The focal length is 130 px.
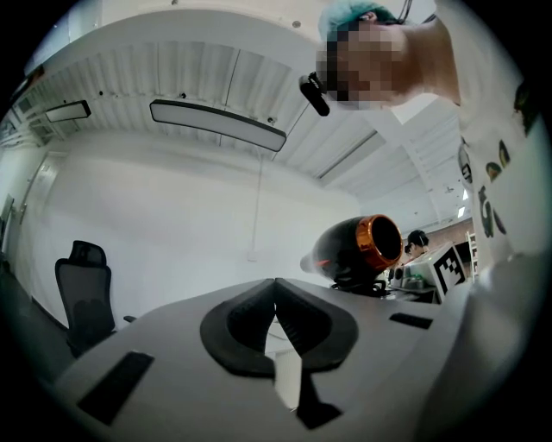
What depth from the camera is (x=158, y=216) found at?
0.978 metres

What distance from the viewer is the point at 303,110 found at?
1.055 meters

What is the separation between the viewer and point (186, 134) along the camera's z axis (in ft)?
4.132

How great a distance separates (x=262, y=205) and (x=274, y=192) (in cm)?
26.6

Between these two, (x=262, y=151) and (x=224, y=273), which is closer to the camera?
(x=224, y=273)

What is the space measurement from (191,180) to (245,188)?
59.2 cm

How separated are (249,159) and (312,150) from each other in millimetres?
828

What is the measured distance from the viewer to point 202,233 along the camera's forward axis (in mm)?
1115

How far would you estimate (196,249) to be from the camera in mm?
1051

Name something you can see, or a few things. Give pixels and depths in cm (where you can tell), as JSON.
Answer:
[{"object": "chair", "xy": [87, 293]}, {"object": "dryer", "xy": [354, 245], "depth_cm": 14.2}]

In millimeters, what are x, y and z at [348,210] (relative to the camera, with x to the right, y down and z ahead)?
(1284, -172, 2143)

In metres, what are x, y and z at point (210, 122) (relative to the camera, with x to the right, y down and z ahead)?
(-0.521, -0.783, 0.833)

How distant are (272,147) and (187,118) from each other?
2.512ft

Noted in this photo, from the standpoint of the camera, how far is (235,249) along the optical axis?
1.197 m

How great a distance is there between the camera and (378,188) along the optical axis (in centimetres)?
210.4

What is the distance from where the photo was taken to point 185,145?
4.185 ft

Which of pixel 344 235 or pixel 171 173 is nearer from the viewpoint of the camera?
pixel 344 235

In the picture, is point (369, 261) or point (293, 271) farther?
point (293, 271)
